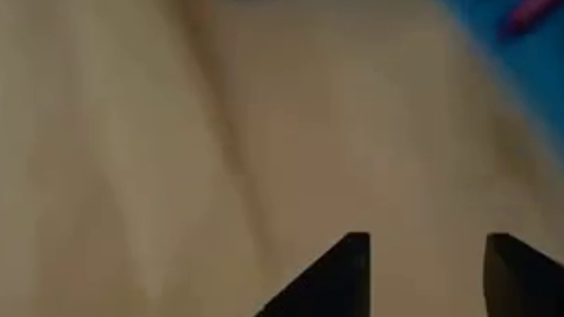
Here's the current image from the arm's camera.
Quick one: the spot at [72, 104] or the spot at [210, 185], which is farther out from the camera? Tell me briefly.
The spot at [72, 104], I'd say.
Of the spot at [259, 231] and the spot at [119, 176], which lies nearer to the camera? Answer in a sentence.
I'd say the spot at [259, 231].
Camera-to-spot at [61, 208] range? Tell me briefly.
Approximately 249 millimeters.
